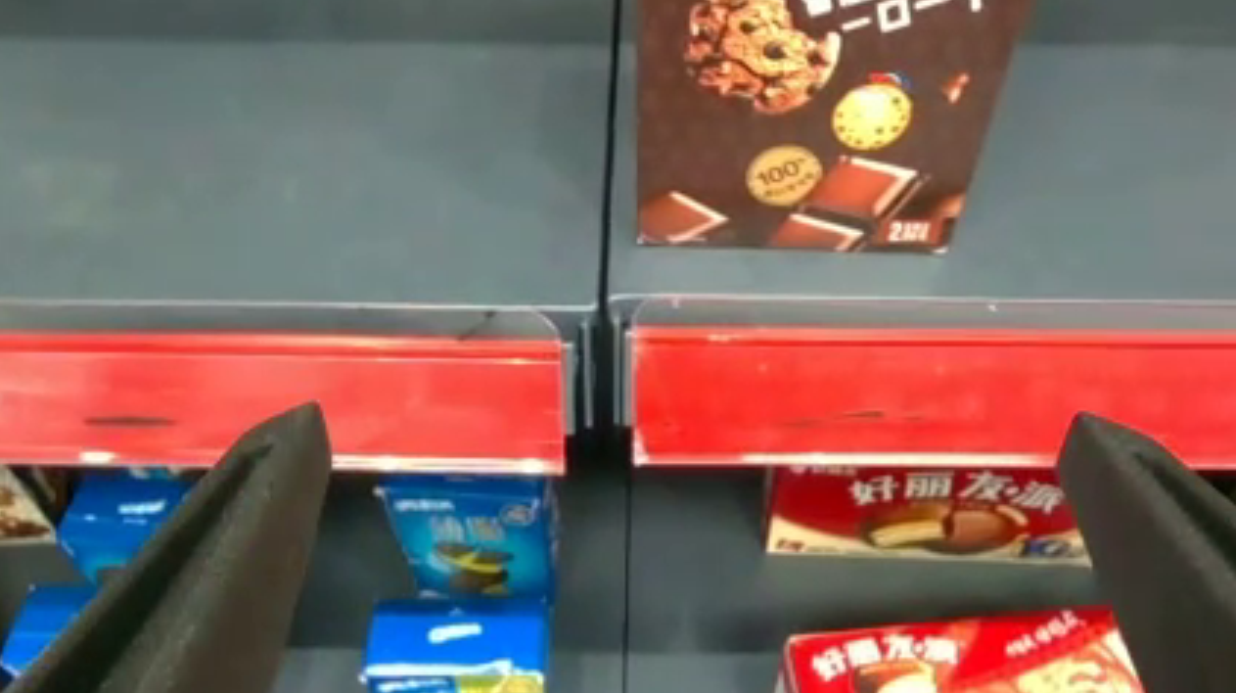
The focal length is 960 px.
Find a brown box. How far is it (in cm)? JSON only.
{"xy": [823, 45], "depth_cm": 23.2}
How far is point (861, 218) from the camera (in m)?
0.273
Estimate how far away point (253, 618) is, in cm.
9.8
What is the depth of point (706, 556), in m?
0.668
